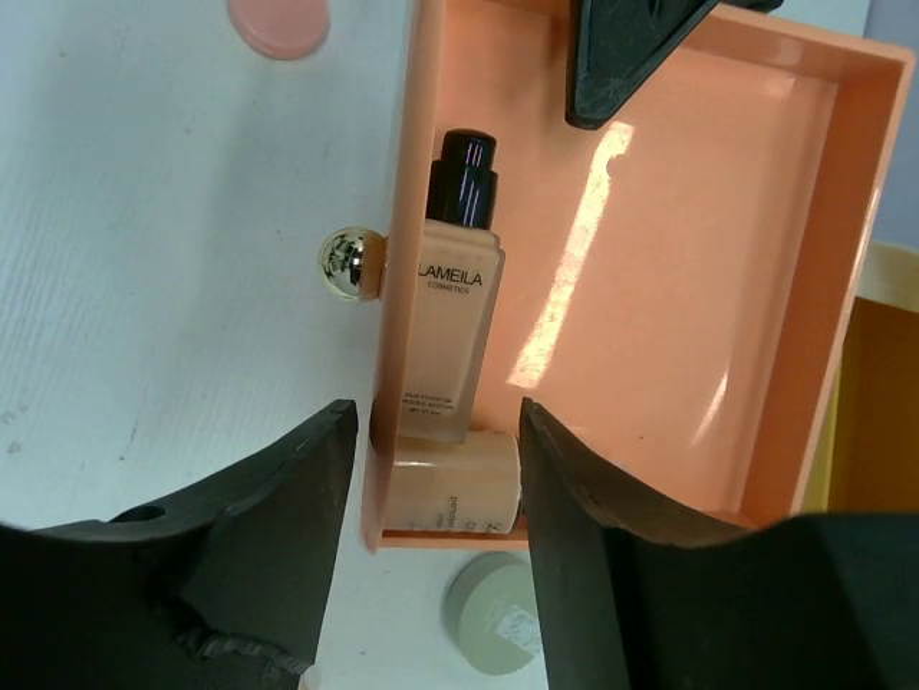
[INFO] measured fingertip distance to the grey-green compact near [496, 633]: 289 mm
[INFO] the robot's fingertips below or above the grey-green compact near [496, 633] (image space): above
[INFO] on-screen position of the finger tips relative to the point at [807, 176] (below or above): below
